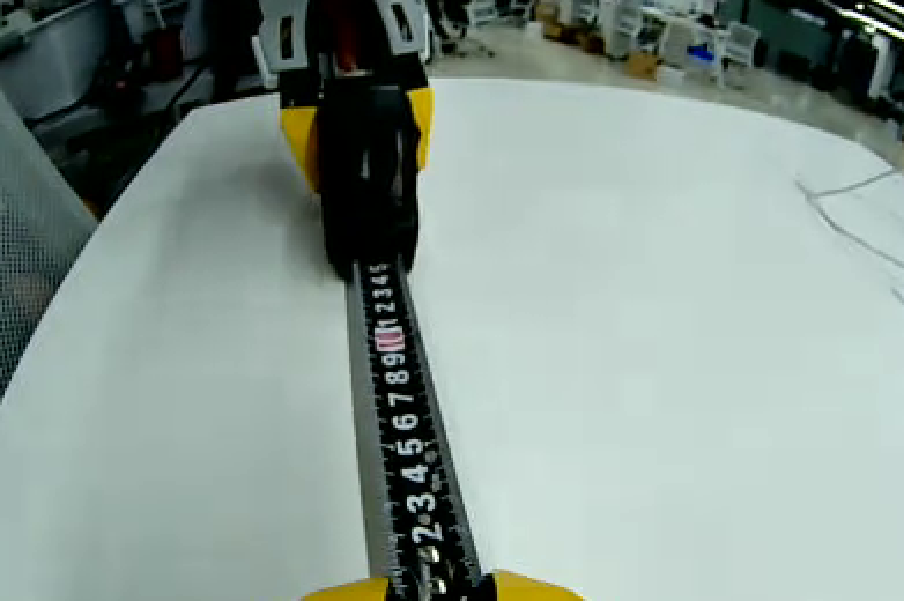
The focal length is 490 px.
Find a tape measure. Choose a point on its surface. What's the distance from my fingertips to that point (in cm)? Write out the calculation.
Where the fingertips would meet: at (454, 555), depth ~ 12.5 cm
Tape measure: at (412, 491), depth ~ 14.3 cm
Ahead = object depth - fingertip depth = 14.3 - 12.5 = 1.8 cm
Right of the fingertips ~ -1.2 cm
Down from the fingertips ~ -1.3 cm
Distance = sqrt(ahead**2 + right**2 + down**2) = sqrt(1.8**2 + (-1.2)**2 + (-1.3)**2) = 2.5 cm
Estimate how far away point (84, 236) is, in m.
0.29
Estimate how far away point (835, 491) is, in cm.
14.1
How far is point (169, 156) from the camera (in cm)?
38.3
